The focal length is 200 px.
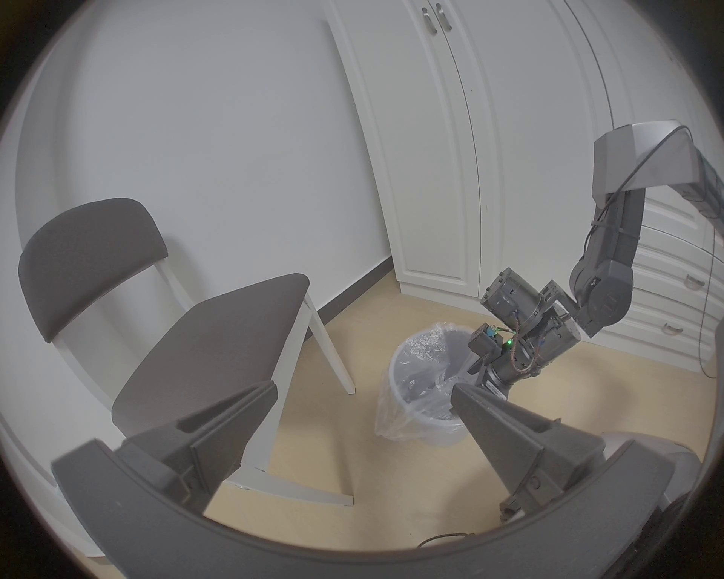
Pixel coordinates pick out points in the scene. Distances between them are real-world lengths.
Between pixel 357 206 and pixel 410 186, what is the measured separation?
387 millimetres

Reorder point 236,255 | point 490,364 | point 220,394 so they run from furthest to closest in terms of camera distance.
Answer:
point 236,255
point 490,364
point 220,394

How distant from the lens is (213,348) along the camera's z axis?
0.788ft

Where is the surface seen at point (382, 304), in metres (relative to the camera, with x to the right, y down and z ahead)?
(0.103, 0.072, 0.991)

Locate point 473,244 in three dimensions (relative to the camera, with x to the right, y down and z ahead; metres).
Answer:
(0.386, -0.159, 0.612)

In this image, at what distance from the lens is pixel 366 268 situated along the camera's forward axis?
44.25 inches

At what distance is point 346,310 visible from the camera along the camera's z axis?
102.7cm

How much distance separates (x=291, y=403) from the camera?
0.615 meters

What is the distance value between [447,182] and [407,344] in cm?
52.0

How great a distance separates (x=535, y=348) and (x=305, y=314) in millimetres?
388

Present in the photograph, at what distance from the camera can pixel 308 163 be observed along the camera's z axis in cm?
72.5

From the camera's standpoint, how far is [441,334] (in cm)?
42.5

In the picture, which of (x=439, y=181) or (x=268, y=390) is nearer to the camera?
(x=268, y=390)

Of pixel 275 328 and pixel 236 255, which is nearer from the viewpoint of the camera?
pixel 275 328

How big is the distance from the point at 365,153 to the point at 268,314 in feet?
3.361

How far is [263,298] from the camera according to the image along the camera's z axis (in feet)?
1.108

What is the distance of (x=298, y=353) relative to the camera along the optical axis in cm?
31.3

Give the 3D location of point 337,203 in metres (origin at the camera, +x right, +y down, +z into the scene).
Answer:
(-0.115, -0.415, 0.884)

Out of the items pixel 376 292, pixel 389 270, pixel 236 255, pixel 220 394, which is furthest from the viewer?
pixel 389 270

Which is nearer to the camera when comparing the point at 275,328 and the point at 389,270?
the point at 275,328

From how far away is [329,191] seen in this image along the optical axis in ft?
2.744

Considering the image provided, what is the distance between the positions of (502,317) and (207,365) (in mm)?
382

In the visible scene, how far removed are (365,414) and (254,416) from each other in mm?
557
